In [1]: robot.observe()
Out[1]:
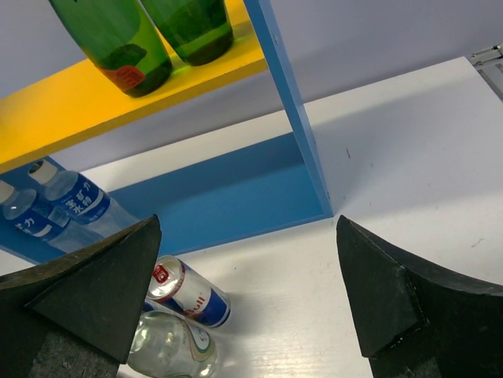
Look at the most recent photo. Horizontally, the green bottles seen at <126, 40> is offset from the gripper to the left.
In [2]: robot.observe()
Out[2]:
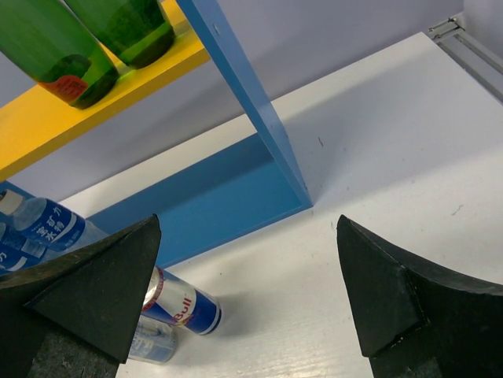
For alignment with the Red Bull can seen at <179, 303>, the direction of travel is left.
